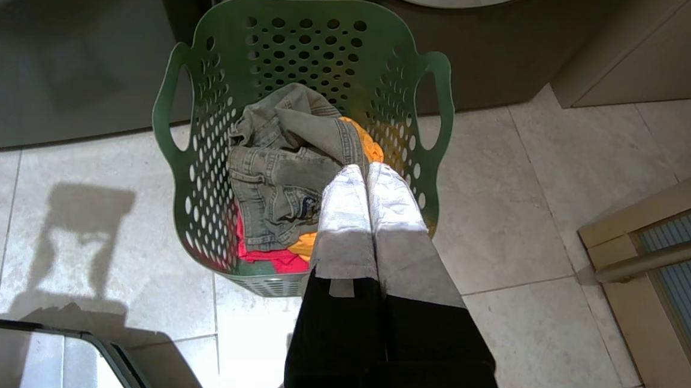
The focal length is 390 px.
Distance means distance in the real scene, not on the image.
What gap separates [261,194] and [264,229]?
65 mm

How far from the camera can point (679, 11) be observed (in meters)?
0.646

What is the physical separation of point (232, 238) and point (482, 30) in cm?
51.7

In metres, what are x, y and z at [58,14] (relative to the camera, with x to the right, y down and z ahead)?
(-0.369, -0.231, 0.483)

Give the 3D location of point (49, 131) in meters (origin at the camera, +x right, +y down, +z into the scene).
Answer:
(-0.533, -0.112, 0.680)

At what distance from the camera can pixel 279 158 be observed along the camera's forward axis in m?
0.564

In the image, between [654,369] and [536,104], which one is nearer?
[654,369]

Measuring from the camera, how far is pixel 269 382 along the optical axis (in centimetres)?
60.4

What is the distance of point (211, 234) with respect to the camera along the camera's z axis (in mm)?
495

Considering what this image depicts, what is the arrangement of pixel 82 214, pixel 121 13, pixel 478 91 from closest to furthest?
pixel 121 13, pixel 82 214, pixel 478 91

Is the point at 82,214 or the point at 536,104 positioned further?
the point at 536,104

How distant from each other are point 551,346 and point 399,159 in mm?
444

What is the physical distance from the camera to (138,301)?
0.626m

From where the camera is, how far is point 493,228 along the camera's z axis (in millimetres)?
763

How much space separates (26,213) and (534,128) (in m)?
1.016

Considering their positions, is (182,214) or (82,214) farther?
(82,214)

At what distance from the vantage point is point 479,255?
736 mm

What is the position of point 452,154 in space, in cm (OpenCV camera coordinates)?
(22.5, -8.4, 82.1)

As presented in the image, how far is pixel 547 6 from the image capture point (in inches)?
23.87

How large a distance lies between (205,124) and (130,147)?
0.330 m

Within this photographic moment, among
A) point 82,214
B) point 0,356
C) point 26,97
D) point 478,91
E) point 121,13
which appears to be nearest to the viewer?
point 0,356

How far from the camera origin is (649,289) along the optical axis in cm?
64.5

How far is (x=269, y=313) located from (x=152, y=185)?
321mm
